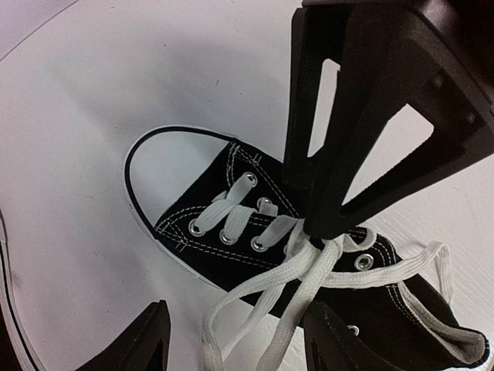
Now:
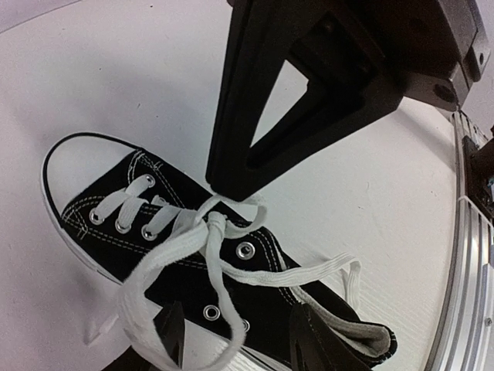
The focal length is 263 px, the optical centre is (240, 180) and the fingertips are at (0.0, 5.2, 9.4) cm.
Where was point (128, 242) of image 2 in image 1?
[235, 253]
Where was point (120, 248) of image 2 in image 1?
[225, 259]
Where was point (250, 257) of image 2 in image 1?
[368, 268]
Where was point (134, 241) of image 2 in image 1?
[242, 252]
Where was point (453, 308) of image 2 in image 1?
out of view
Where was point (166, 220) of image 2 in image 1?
[280, 233]
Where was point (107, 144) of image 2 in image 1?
[194, 136]
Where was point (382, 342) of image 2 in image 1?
[476, 348]
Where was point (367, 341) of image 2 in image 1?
[461, 344]
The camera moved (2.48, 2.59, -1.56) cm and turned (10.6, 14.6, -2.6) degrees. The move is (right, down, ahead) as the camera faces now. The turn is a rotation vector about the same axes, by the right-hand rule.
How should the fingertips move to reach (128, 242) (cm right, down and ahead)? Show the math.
In image 1: (235, 253)
Lens distortion: large, but it has little effect on this depth
Without the rotation = (235, 253) rotated by (-10.6, -14.6, 2.6) degrees = (158, 312)
Shift in y = 312 − 242 = 70 px
Pixels from centre = 312 − 180 = 132 px
Depth = (focal length × move down − pixels from centre × move ahead) ÷ shift = (263 × 2.59 − 132 × (-1.56)) ÷ 70 = (681.17 − (-205.92)) ÷ 70 = 887.09 ÷ 70 = 12.7 cm
Right of the camera ≈ -5.9 cm
Down from the camera ≈ 3.2 cm
From the fingertips = (right, down, depth) − fingertips = (-5.9, 3.2, 12.7) − (0.0, 5.2, 9.4) = (-5.9, -2.0, 3.3) cm
Is that point where the fingertips would close? no
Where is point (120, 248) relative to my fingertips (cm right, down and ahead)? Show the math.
In image 1: (225, 259)
Lens distortion: large, but it has little effect on this depth
Without the rotation = (225, 259) rotated by (-10.6, -14.6, 2.6) degrees = (146, 320)
Shift in y = 320 − 248 = 72 px
Pixels from centre = 320 − 180 = 140 px
Depth = (focal length × move down − pixels from centre × move ahead) ÷ shift = (263 × 2.59 − 140 × (-1.56)) ÷ 72 = (681.17 − (-218.4)) ÷ 72 = 899.57 ÷ 72 = 12.5 cm
Right of the camera ≈ -6.3 cm
Down from the camera ≈ 3.5 cm
From the fingertips = (right, down, depth) − fingertips = (-6.3, 3.5, 12.5) − (0.0, 5.2, 9.4) = (-6.3, -1.7, 3.1) cm
Is that point where the fingertips would close? no
